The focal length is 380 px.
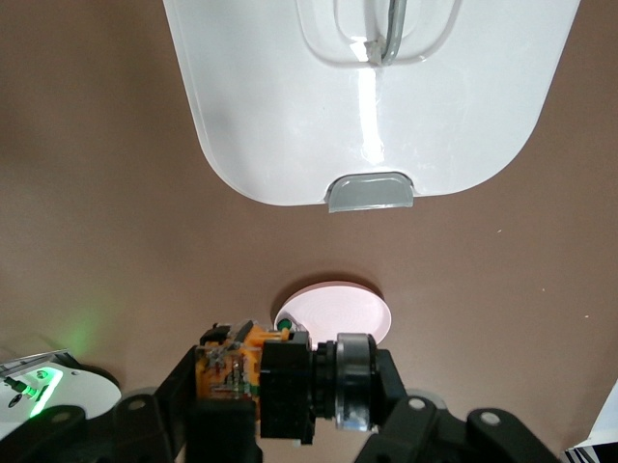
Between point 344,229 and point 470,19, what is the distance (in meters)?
0.301

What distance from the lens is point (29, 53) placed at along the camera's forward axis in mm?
340

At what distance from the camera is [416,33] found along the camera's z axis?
0.219 m

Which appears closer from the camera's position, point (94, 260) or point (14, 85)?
point (14, 85)

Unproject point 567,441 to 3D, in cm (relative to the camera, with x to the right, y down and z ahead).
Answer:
(64.1, 51.7, 93.3)

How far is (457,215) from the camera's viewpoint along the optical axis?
485 millimetres

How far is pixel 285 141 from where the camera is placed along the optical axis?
9.92 inches

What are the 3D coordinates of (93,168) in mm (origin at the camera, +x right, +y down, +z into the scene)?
(-243, -75, 412)

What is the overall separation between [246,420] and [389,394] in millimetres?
47

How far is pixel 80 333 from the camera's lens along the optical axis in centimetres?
57.2

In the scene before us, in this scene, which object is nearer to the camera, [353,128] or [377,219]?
[353,128]

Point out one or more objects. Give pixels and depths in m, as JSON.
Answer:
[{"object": "orange switch", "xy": [253, 379], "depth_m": 0.129}]

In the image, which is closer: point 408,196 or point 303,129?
point 303,129

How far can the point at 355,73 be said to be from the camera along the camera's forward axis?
22.9 cm

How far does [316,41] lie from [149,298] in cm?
44.8

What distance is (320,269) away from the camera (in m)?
0.527

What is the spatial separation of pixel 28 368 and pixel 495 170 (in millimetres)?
710

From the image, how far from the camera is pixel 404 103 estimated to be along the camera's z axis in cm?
24.2
